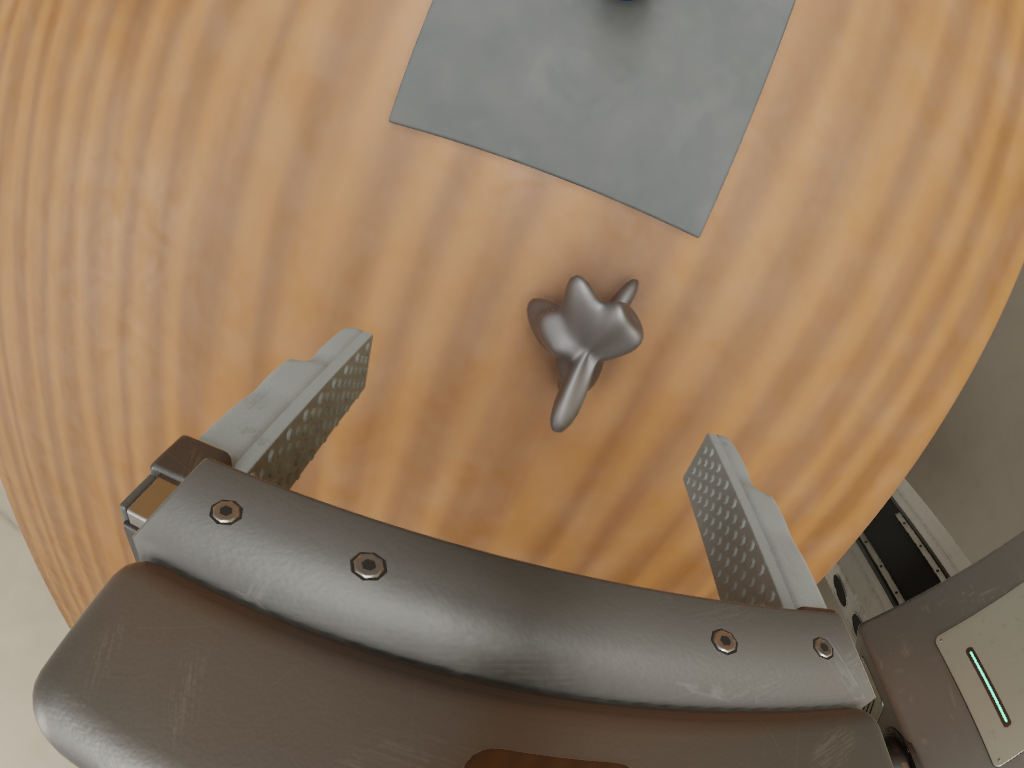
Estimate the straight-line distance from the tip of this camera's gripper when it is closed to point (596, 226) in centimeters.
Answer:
16.5

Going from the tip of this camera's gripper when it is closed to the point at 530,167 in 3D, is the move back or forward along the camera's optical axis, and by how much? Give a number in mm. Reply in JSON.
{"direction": "forward", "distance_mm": 111}

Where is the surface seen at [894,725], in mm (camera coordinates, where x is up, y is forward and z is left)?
(-331, 284, -371)

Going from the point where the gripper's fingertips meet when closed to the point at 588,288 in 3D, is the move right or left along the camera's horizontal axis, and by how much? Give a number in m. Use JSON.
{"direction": "right", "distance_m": 0.032}

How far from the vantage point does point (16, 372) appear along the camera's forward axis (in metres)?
0.37

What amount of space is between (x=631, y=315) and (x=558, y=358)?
0.190 ft

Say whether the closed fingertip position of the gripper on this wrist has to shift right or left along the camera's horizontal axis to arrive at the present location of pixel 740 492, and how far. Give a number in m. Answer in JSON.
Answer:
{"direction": "right", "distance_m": 0.055}

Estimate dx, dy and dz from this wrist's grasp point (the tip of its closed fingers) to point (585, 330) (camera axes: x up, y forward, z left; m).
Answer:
(0.038, 0.110, -0.032)

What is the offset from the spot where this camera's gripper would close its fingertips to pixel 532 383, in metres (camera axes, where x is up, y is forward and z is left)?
(0.009, 0.172, -0.006)

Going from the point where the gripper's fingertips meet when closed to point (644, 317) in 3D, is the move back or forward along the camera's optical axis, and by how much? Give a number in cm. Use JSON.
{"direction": "forward", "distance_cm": 14.5}

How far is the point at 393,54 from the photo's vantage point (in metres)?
0.24

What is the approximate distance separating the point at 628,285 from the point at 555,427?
0.09m

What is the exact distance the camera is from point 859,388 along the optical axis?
303 mm

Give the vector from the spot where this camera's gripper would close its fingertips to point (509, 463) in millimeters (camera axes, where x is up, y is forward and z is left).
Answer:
(-50, 201, 10)

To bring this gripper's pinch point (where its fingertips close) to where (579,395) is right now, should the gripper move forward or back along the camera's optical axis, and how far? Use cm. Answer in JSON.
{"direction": "forward", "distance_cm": 12.0}

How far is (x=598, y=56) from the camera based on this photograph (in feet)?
0.75

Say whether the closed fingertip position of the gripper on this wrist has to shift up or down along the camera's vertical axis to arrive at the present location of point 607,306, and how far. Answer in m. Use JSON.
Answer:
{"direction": "up", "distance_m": 0.049}

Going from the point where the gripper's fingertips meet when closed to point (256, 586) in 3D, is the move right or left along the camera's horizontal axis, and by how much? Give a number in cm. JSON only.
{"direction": "left", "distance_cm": 3.8}

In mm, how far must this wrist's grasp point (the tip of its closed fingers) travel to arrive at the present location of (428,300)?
175

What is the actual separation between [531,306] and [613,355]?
6.0cm
